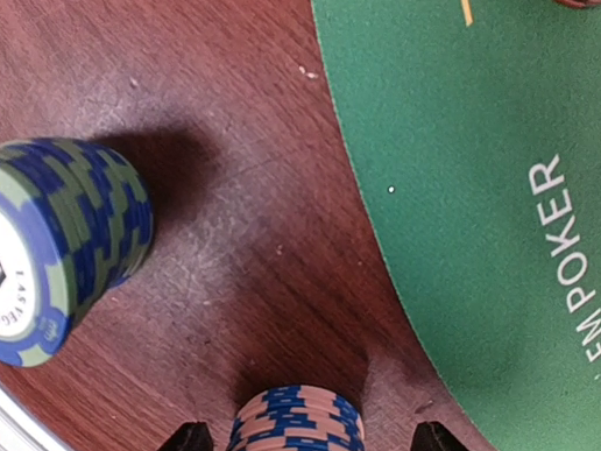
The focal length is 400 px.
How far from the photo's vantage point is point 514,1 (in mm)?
76

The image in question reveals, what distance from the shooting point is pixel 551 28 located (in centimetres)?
7.7

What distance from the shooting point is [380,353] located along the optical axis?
0.10 m

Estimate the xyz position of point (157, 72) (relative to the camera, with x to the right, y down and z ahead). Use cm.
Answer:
(-3.5, -3.7, 8.8)

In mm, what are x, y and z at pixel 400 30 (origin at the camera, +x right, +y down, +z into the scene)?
(23, -44, 81)

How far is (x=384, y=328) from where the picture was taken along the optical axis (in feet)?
0.33

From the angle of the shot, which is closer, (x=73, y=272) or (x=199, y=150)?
(x=73, y=272)

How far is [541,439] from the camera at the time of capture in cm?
10.8

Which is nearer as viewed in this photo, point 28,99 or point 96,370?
point 28,99

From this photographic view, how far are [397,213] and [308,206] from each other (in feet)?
0.07

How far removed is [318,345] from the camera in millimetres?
104

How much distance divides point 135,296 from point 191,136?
4.7 cm

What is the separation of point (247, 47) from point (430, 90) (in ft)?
0.14

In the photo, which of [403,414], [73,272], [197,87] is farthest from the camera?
[403,414]

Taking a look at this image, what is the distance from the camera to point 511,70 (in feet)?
0.27

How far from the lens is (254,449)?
0.273 ft

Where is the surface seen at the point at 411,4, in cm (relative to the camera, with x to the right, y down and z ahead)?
(2.5, -5.1, 7.9)

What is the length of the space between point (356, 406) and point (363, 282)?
0.04 m

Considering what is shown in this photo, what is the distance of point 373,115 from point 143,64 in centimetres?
5.7

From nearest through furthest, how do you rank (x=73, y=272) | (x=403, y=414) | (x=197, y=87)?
(x=73, y=272) → (x=197, y=87) → (x=403, y=414)

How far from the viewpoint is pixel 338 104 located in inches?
3.38

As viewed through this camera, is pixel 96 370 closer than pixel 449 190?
No

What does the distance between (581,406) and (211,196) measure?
14.0 centimetres
